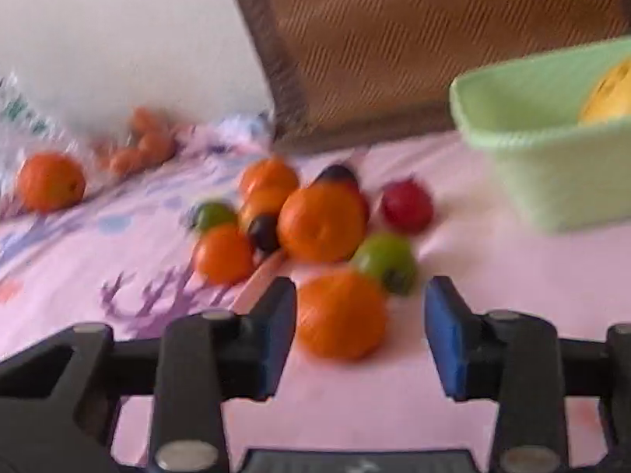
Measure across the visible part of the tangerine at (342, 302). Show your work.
Real size ≈ 3.8 cm
Edges: (341, 363), (344, 267)
Size in pixels = √((344 - 341)² + (363 - 267)²) = 96 px
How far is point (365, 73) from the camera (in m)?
0.563
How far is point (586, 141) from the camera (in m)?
0.220
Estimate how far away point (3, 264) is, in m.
0.414
